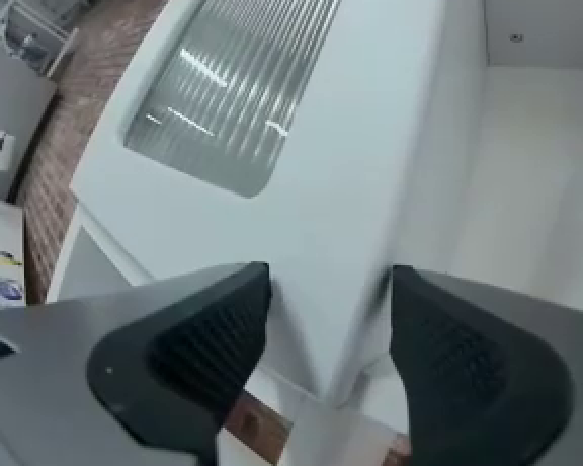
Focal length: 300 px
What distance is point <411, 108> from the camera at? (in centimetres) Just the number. 11.1
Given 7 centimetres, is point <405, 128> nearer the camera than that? No
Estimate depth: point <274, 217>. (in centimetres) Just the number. 12.8
